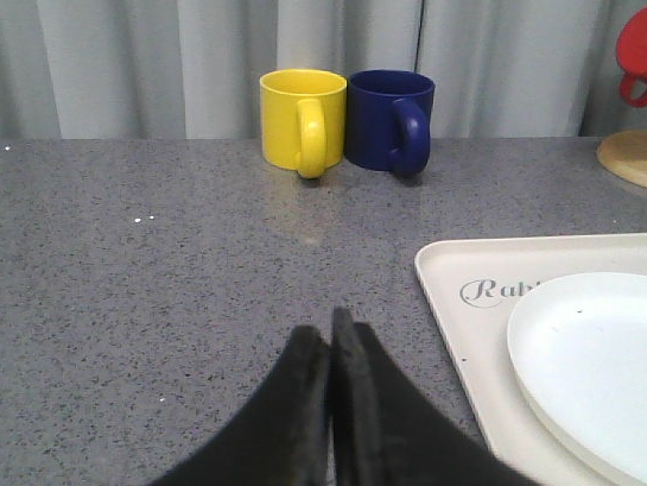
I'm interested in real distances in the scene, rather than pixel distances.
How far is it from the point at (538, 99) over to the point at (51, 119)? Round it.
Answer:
55 centimetres
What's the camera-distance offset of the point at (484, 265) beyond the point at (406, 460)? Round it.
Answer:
38 centimetres
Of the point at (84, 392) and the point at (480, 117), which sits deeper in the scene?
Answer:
The point at (480, 117)
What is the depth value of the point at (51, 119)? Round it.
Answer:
66 centimetres
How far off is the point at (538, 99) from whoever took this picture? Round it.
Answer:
67 centimetres
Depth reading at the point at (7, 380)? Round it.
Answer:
34 centimetres
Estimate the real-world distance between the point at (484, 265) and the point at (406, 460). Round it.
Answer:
40 centimetres
